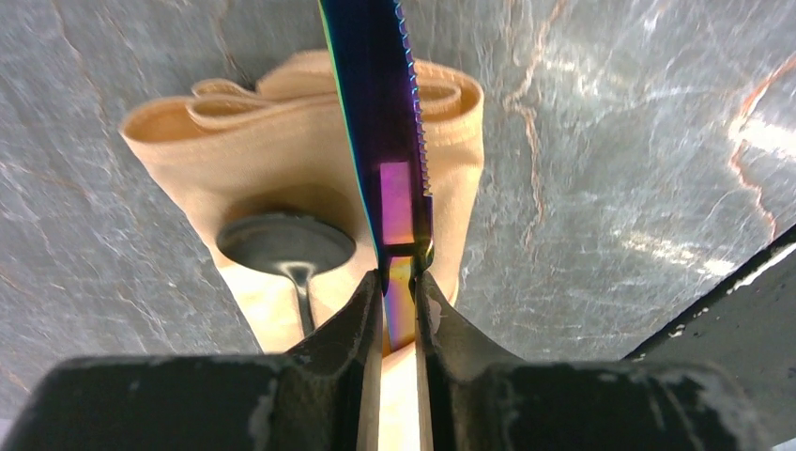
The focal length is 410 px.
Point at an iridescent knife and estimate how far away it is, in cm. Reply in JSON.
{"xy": [363, 23], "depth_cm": 9.7}
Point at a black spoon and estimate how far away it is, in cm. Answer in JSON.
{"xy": [285, 244], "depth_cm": 14.5}
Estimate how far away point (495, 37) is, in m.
0.113
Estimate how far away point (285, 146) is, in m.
0.123
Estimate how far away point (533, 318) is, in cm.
19.2
